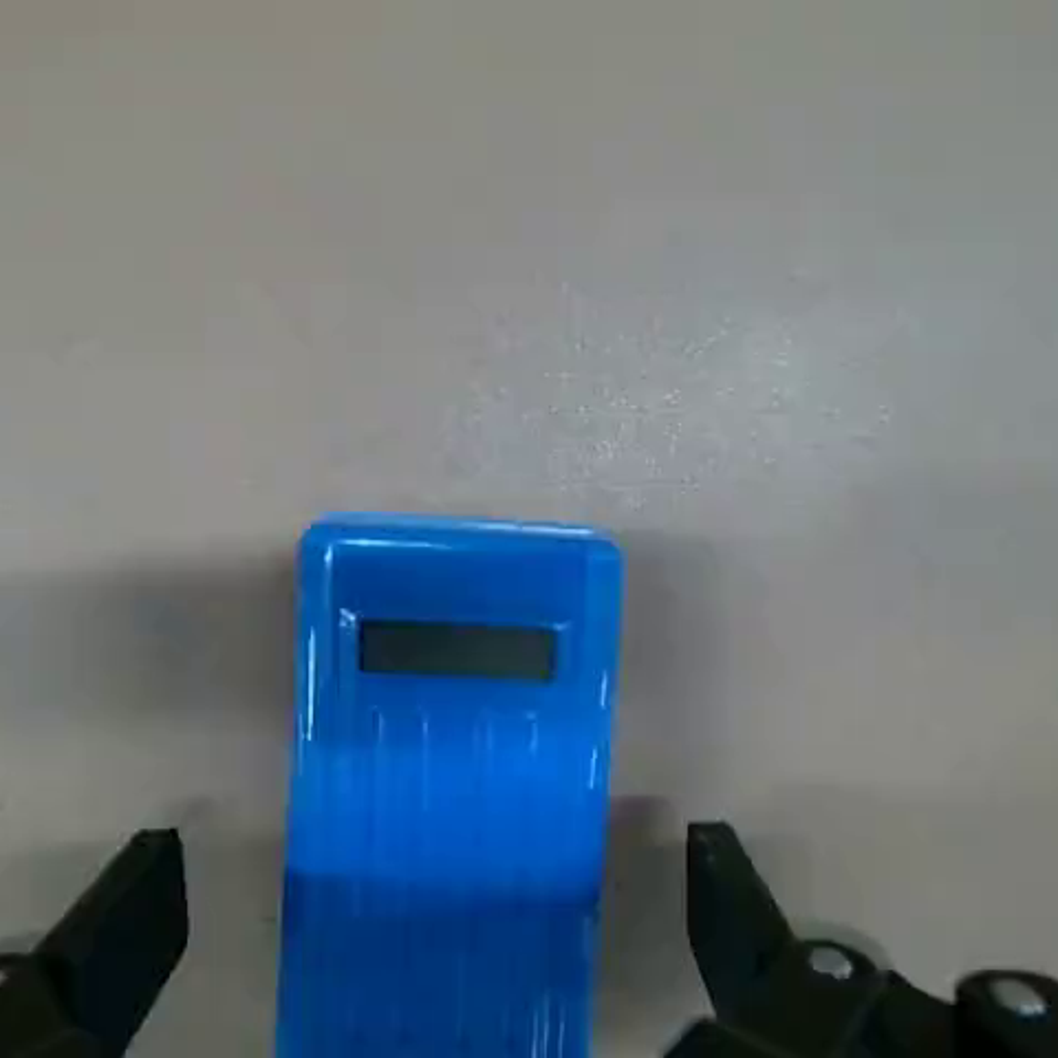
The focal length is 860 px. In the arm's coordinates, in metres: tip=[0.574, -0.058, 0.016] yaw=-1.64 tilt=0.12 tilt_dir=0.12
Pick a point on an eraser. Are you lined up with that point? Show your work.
Eraser: at (452, 794)
Spot straight below the gripper: (443, 831)
Offset right in the image ≈ 0.003 m
Offset up in the image ≈ 0.014 m
Image right, in the arm's axes = (cos(yaw), sin(yaw)) = (cos(-1.64), sin(-1.64)) = (-0.069, -0.998)
Image up, in the arm's axes = (-sin(yaw), cos(yaw)) = (0.998, -0.069)
Move = offset right × image right + offset up × image up = 0.003 × (-0.069, -0.998) + 0.014 × (0.998, -0.069) = (0.014, -0.004) m
Target = tip + move = (0.574, -0.058) + (0.014, -0.004) = (0.588, -0.062) m
Distance to move = √(0.014² + (-0.004)²) = 0.015 m
Lined up (within 0.02 m)? 0.015 < 0.02, so yes
